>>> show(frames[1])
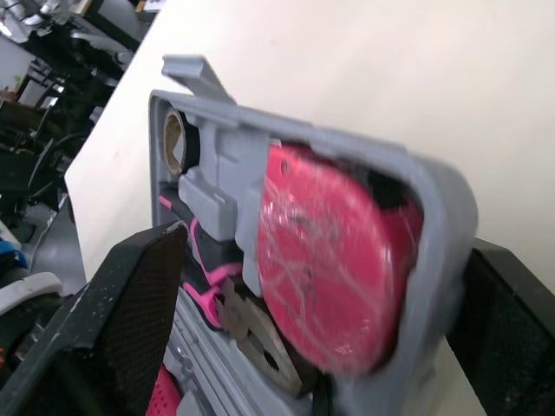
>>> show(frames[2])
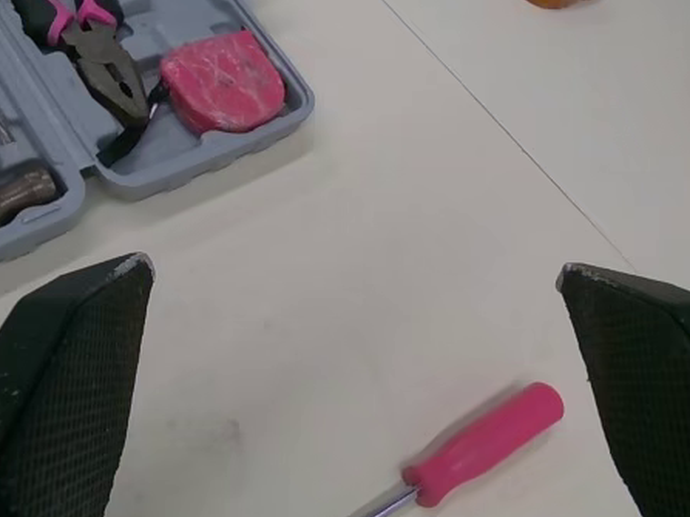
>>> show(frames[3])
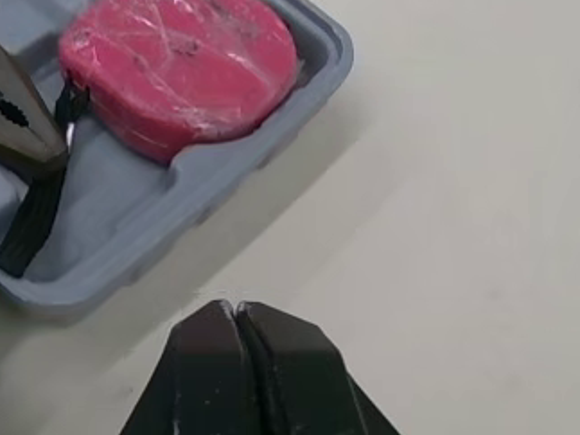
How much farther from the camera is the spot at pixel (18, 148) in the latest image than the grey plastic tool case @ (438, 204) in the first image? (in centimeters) 10 cm.
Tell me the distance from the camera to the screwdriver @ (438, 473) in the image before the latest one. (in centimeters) Roughly 26 cm.
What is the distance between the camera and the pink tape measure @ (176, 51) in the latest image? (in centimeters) Roughly 18 cm.
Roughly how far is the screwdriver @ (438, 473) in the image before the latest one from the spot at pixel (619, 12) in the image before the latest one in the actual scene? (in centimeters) Roughly 43 cm.
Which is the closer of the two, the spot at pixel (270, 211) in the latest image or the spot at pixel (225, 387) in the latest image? The spot at pixel (225, 387) in the latest image.
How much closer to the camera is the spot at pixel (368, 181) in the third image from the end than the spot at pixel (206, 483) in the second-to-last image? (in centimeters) 17 cm.
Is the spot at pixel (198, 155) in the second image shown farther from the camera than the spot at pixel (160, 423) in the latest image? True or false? True.
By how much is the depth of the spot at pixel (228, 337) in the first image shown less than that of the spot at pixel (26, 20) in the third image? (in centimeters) 3 cm.
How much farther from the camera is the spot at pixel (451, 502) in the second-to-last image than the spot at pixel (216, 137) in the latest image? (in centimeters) 9 cm.
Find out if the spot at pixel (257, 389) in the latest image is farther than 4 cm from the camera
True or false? True.
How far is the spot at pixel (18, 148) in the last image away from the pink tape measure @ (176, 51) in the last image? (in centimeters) Roughly 5 cm.
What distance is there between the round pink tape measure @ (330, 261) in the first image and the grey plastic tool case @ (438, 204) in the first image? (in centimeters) Roughly 3 cm.
